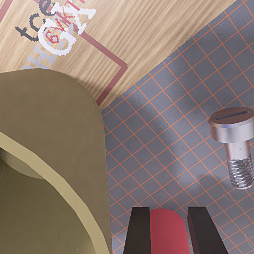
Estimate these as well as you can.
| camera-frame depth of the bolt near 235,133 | 5 in |
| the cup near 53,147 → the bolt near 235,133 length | 4 in |
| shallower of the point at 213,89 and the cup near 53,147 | The cup near 53,147 |
